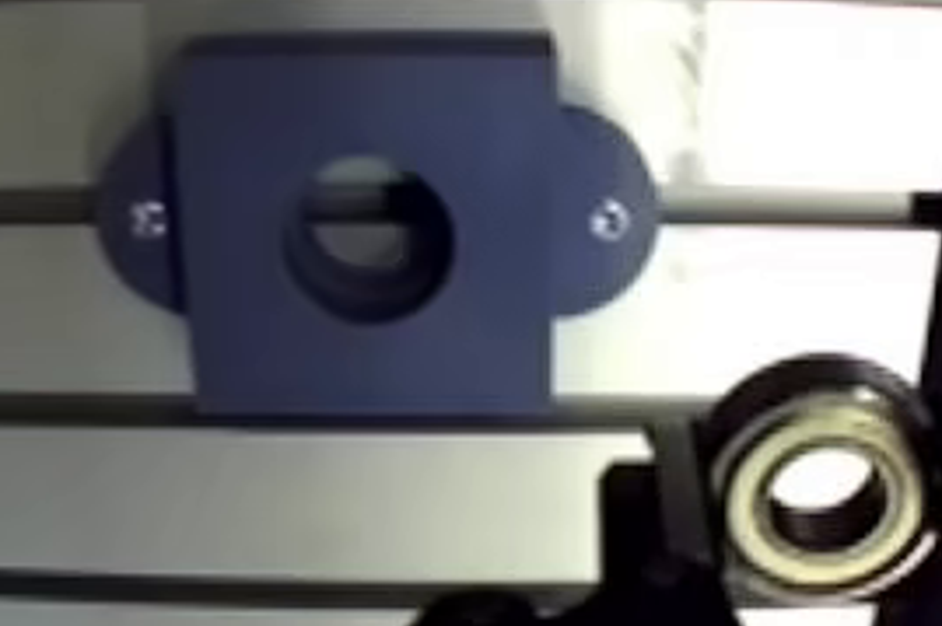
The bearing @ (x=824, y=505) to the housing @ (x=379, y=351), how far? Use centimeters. 11.4 centimeters.
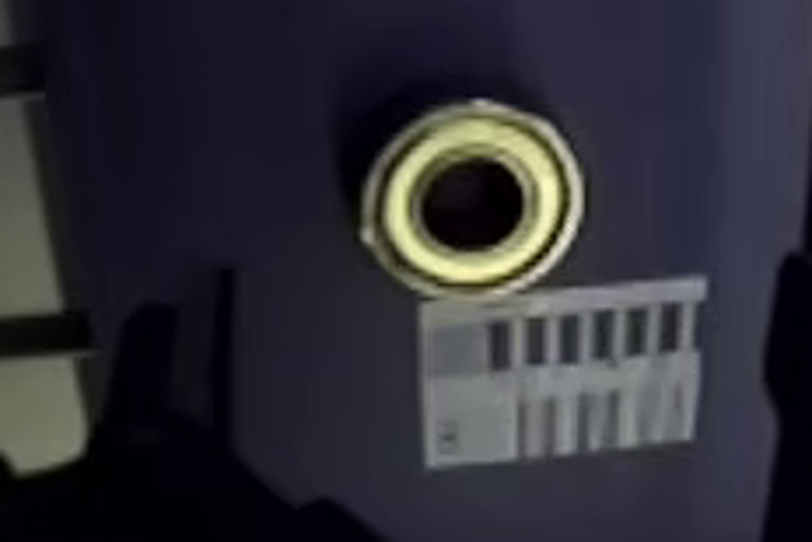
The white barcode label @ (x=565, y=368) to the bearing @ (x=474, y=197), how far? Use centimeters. 4.1 centimeters.
